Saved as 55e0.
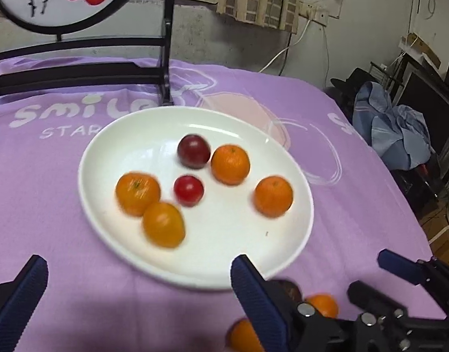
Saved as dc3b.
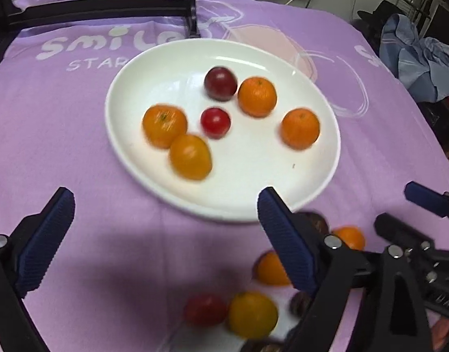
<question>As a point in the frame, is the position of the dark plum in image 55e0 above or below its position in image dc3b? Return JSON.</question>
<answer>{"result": "below"}</answer>
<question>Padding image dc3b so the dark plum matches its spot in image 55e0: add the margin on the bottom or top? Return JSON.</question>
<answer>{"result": "top"}</answer>
